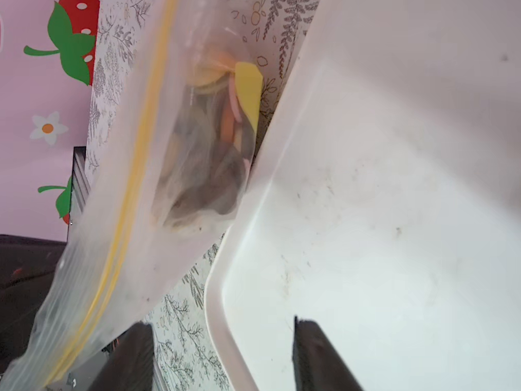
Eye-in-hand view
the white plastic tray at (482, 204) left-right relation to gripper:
right
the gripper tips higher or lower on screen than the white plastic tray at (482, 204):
lower
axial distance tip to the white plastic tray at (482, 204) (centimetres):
3.6
